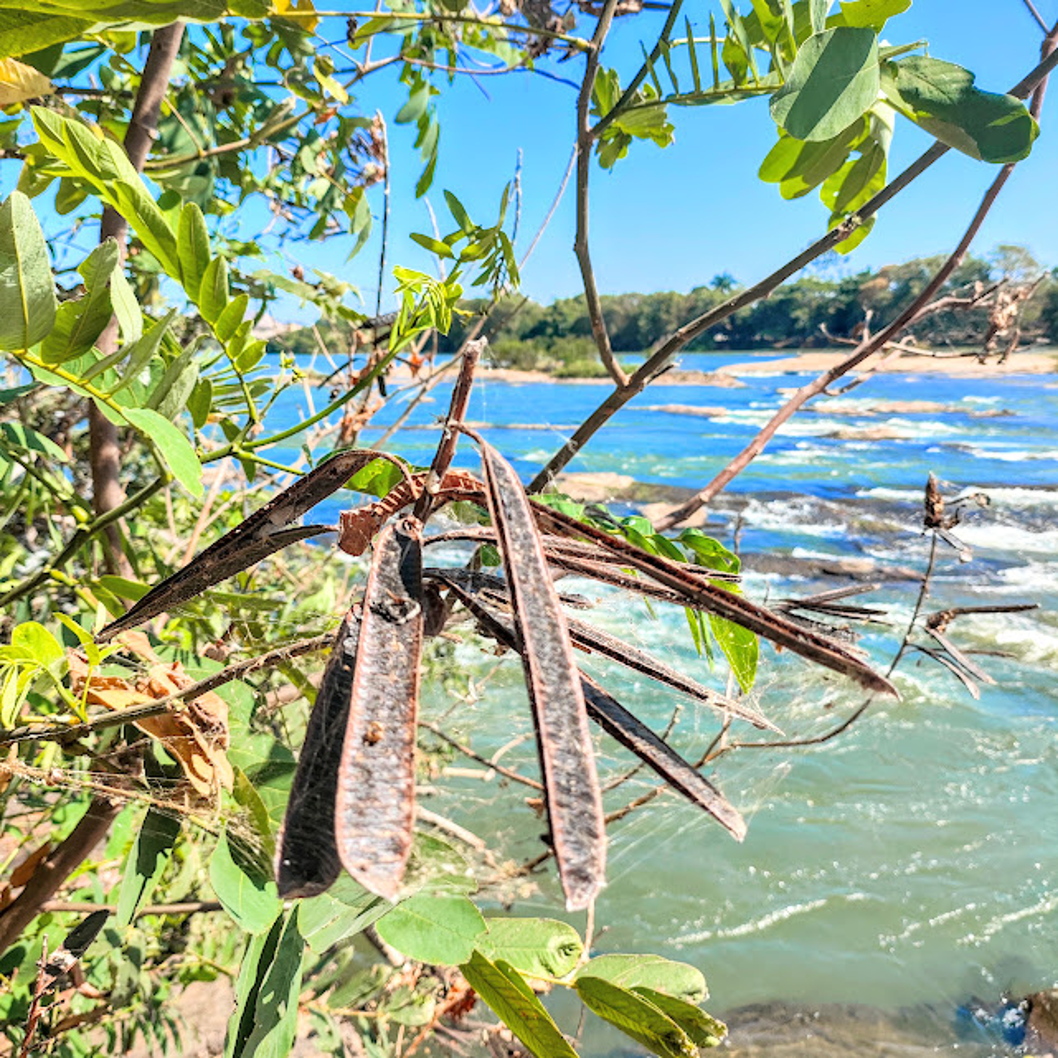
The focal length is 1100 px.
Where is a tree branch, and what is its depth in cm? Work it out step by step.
Location: (118, 230)
Edges: (108, 562), (157, 32)
Size in the image = sqrt((157 - 108)^2 + (562 - 32)^2) = 532 px
Real size ≈ 22.7 cm
Distance = focal length * real size / size in the image = 1100 * 22.7 / 532 = 46.9 cm
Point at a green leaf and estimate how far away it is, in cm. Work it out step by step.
Location: (961, 109)
Edges: (885, 68), (1030, 149)
Size in the image = sqrt((1030 - 885)^2 + (149 - 68)^2) = 166 px
Real size ≈ 4.7 cm
Distance = focal length * real size / size in the image = 1100 * 4.7 / 166 = 31.1 cm
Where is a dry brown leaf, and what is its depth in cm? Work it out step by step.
Location: (167, 728)
Edges: (71, 651), (233, 773)
Size in the image = sqrt((233 - 71)^2 + (773 - 651)^2) = 203 px
Real size ≈ 5.7 cm
Distance = focal length * real size / size in the image = 1100 * 5.7 / 203 = 30.9 cm
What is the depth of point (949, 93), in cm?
31.3
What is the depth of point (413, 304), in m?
0.38
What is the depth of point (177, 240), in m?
0.32
